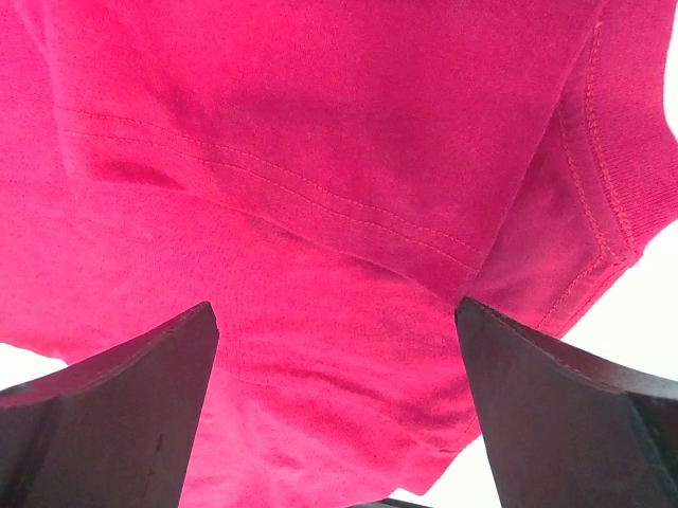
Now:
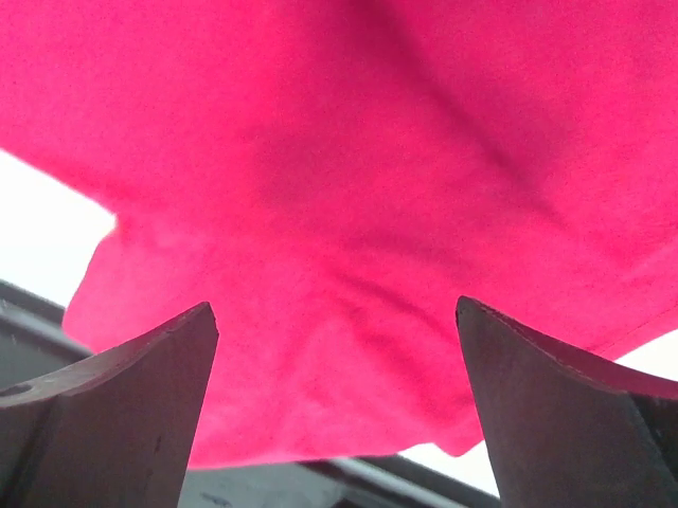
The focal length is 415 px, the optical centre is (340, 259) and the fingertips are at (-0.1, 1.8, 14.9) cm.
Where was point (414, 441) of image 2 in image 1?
[387, 488]
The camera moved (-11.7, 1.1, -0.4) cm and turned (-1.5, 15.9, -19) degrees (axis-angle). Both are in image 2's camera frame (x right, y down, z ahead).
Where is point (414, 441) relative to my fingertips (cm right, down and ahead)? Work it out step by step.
Match in image 1: (387, 488)
Lens distortion: small
Without the rotation = (387, 488) rotated by (1.5, -15.9, 19) degrees = (196, 465)
Shift in x = 196 - 414 = -218 px
Pixels from centre = 196 - 340 = -144 px
Depth = (focal length · move right - pixels from centre · move ahead) / shift = (415 · (-11.7) - (-144) · (-0.4)) / (-218) = (-4855.5 - 57.6) / (-218) = -4913.1 / (-218) = 22.5 cm
Right of the camera = (x - centre x) · depth / focal length = (414 - 340) · 22.5 / 415 = 4.0 cm
Down from the camera = (y - centre y) · depth / focal length = (441 - 259) · 22.5 / 415 = 9.9 cm
Offset = (right, down, depth) - fingertips = (4.0, 9.9, 22.5) - (-0.1, 1.8, 14.9) = (4.1, 8.1, 7.6) cm
Between the fingers? no
